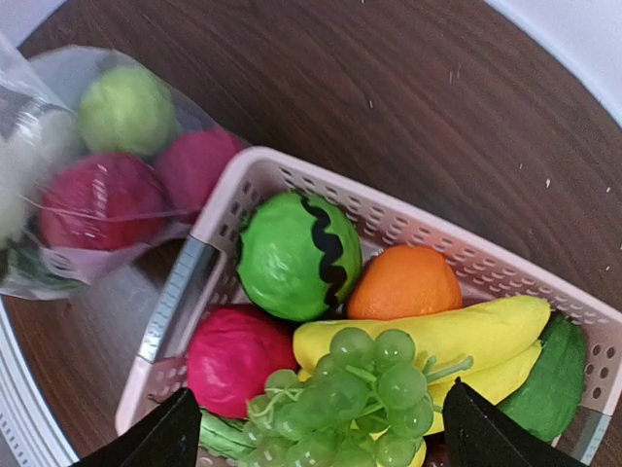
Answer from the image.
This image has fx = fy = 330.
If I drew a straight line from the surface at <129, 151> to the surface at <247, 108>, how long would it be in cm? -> 14.0 centimetres
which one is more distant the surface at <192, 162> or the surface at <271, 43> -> the surface at <271, 43>
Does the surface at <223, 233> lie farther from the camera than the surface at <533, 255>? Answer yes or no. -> no
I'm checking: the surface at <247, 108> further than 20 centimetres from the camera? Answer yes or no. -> yes
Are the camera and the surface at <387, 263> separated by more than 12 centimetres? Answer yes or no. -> yes
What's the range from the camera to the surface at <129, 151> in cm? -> 17.5 centimetres
